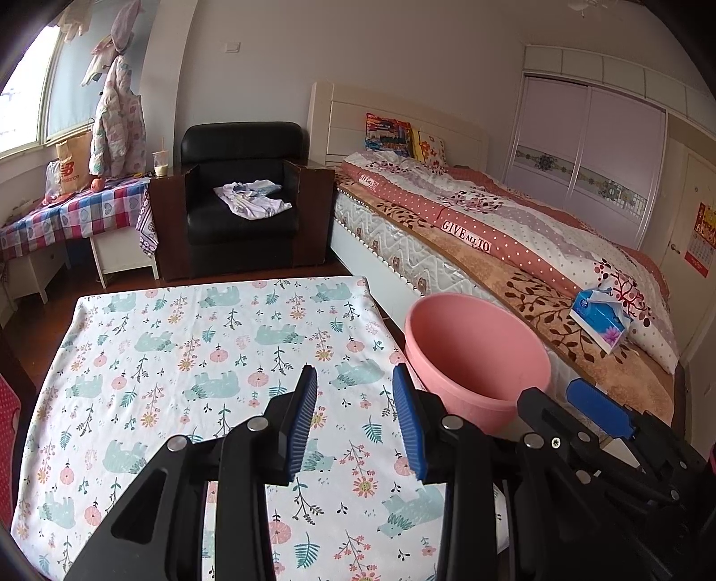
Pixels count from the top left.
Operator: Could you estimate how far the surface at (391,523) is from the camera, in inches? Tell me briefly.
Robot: 6.8in.
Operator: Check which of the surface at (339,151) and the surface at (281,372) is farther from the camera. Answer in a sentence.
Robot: The surface at (339,151) is deeper.
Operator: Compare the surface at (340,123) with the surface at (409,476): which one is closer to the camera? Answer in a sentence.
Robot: The surface at (409,476) is closer to the camera.
